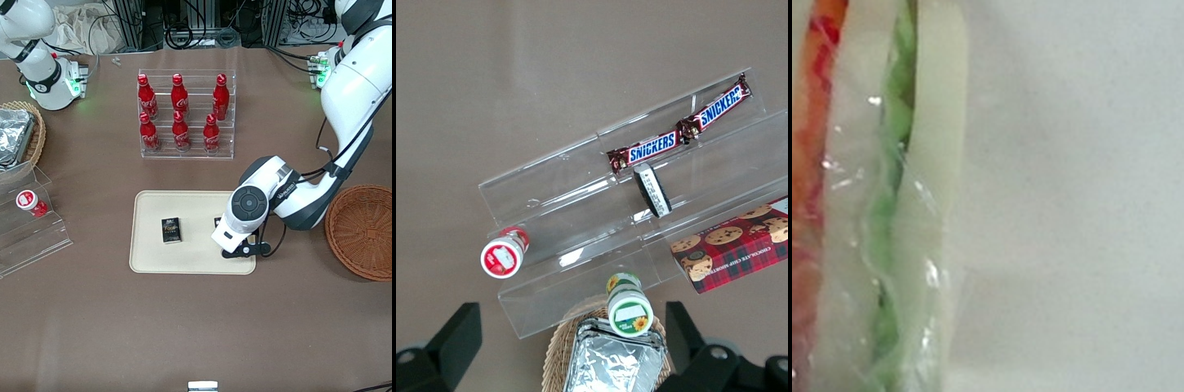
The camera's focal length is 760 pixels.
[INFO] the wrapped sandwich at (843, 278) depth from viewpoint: 5.4 inches
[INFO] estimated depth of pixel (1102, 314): 9.4 inches
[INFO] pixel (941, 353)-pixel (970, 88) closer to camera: pixel (941, 353)
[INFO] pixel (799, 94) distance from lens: 5.8 inches
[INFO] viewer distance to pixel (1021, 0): 8.0 inches
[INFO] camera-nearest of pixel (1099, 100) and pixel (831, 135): pixel (831, 135)
